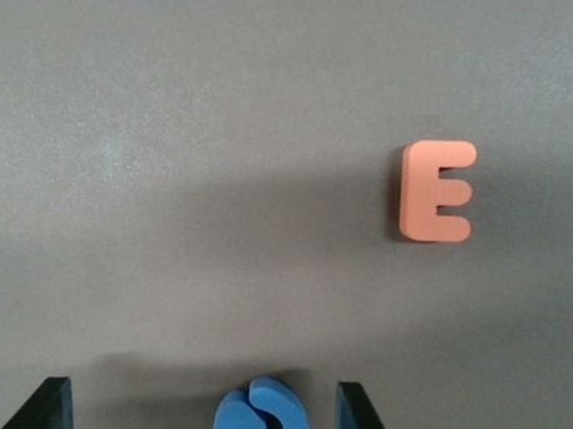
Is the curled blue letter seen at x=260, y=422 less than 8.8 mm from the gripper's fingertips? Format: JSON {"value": false}
